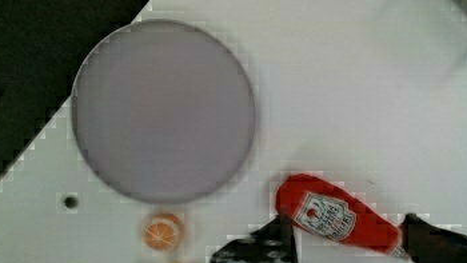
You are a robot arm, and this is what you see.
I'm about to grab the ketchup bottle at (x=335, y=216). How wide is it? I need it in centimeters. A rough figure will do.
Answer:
7 centimeters.
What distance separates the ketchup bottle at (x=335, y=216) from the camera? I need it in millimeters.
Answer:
542 millimeters.
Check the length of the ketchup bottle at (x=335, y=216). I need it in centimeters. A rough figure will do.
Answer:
18 centimeters.
